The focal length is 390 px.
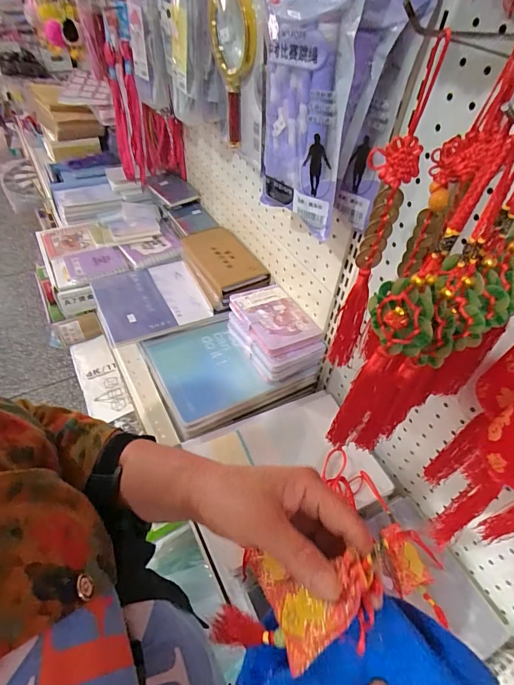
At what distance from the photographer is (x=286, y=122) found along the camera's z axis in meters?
0.404

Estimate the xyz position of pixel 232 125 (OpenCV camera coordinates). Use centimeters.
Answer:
(-3.7, -32.3, 58.5)

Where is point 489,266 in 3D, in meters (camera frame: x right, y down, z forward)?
(0.157, -0.051, 0.265)

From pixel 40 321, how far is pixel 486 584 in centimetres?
180.7

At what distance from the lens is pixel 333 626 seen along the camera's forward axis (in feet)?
0.761

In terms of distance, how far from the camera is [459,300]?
26.4cm

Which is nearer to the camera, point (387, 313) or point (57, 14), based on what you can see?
point (387, 313)

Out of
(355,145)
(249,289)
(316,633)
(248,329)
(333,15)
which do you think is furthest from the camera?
(249,289)

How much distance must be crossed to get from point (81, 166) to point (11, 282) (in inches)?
46.24

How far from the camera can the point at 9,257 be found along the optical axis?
2.018 meters

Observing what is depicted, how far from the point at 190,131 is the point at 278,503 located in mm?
802

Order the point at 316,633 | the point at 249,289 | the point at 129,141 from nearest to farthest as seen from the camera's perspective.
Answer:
1. the point at 316,633
2. the point at 249,289
3. the point at 129,141

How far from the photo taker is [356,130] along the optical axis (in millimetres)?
403

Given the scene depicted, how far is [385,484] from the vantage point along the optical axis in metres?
0.567

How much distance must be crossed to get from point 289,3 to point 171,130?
52.5 centimetres

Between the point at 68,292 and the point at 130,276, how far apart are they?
0.124 m

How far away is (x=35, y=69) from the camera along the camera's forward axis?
4.956 feet

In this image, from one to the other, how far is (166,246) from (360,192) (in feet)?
1.608

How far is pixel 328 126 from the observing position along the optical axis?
0.371 metres

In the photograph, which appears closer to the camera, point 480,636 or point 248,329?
point 480,636

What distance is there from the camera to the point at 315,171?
39.6 cm

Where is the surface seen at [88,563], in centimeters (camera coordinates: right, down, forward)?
(-10.7, 14.1, 25.0)

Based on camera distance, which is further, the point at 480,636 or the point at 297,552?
the point at 480,636
